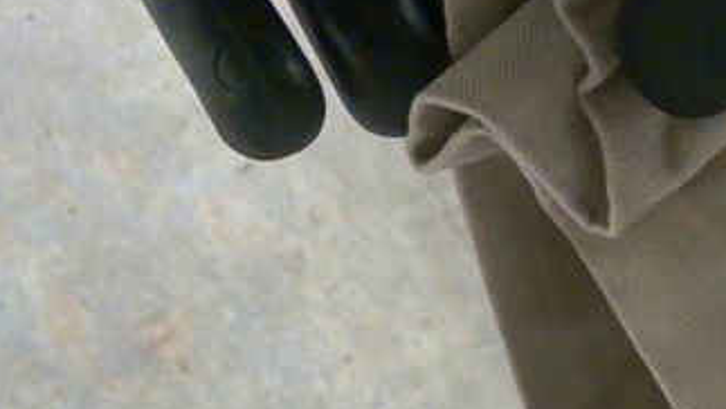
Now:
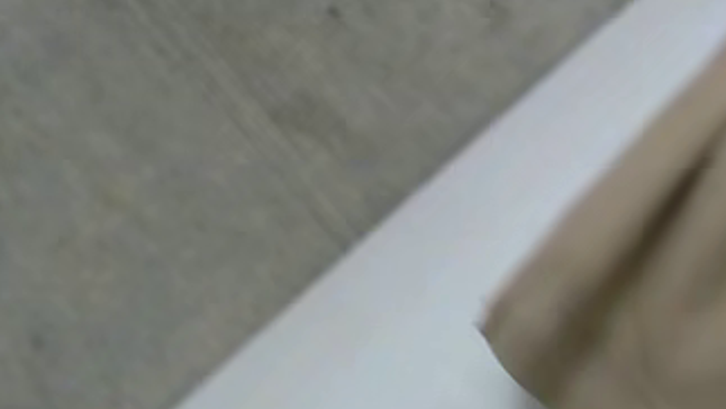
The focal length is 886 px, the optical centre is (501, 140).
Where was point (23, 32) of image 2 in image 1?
[438, 378]
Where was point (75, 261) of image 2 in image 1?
out of view
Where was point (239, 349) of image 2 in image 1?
out of view
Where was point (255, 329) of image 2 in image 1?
out of view
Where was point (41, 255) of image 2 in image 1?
out of view
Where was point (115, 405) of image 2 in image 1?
out of view
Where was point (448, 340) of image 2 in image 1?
out of view
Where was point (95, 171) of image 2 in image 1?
out of view
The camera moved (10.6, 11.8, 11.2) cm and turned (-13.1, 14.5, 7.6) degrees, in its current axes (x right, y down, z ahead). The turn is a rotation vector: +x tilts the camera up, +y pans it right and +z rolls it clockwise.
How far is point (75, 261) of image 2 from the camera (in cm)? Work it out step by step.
Match in image 1: out of view, so can't triangulate
Depth by eye: about 60.5 cm
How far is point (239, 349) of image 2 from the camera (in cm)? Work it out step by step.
Match in image 1: out of view, so can't triangulate
Depth by eye: about 65.4 cm
